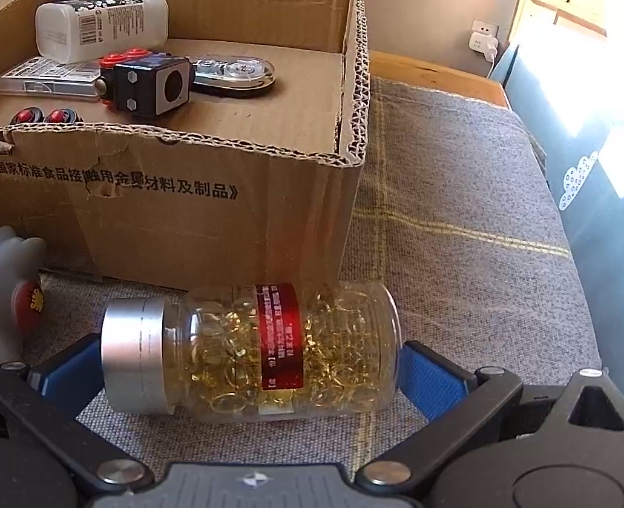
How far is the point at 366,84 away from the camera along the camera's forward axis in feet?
0.55

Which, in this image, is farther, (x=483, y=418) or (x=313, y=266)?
(x=313, y=266)

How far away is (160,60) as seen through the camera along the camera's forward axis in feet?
0.71

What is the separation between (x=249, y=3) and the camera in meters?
0.31

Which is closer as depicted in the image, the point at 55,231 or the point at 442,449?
the point at 442,449

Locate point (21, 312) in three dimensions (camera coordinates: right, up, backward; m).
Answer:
(-0.101, -0.022, -0.134)

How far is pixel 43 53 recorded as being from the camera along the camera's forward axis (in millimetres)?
264

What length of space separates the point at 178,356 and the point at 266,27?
28.8cm

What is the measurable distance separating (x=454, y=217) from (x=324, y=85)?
0.412 ft

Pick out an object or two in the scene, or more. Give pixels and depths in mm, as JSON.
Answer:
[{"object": "cardboard box", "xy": [149, 209], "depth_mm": 143}, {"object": "capsule bottle", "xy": [252, 351], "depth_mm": 127}]

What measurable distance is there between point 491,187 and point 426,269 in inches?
3.66

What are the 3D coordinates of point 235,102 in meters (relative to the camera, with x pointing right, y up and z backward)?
(-0.046, 0.092, -0.261)

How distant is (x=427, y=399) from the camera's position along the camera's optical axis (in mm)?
119

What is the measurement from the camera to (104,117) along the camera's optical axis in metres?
0.23

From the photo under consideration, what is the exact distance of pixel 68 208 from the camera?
0.477ft

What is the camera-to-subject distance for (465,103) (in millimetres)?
335

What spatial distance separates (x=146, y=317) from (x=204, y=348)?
0.065 ft

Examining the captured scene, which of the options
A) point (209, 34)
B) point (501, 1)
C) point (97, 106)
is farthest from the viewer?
point (501, 1)
